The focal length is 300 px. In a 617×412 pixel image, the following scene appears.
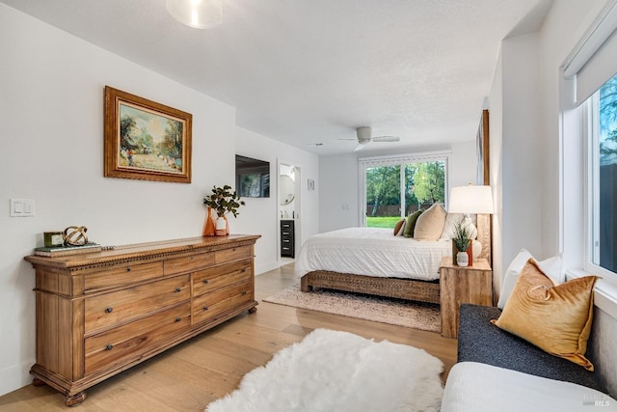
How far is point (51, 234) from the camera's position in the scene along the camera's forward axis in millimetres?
1985

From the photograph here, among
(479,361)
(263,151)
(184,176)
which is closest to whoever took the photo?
(479,361)

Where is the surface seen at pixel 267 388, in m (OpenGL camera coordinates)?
(-0.25, -1.11, -1.82)

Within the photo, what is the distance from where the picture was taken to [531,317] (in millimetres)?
1380

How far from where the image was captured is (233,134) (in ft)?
12.2

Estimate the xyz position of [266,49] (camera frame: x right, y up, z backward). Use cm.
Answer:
(-33, 124, -236)

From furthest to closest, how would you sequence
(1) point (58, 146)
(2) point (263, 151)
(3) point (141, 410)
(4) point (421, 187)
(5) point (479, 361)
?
(4) point (421, 187)
(2) point (263, 151)
(1) point (58, 146)
(3) point (141, 410)
(5) point (479, 361)

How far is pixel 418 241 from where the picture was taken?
3.42 m

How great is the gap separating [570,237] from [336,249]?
239 cm

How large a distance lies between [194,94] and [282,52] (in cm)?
127

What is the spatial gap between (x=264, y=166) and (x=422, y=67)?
3.03m

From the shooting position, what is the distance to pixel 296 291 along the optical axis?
3.97 metres

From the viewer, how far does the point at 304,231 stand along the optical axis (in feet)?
21.2

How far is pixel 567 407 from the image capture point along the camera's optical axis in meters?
0.93

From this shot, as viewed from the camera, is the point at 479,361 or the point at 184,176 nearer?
the point at 479,361

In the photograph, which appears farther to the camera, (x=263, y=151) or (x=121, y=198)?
(x=263, y=151)

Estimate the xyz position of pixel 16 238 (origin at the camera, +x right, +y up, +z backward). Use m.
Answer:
(-1.86, -0.21, -1.90)

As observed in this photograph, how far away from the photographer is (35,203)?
78.0 inches

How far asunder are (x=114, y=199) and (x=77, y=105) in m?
0.74

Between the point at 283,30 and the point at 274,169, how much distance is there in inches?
134

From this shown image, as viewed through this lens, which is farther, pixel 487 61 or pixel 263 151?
pixel 263 151

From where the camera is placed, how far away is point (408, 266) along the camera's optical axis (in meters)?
3.33

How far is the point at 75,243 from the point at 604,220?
3197mm
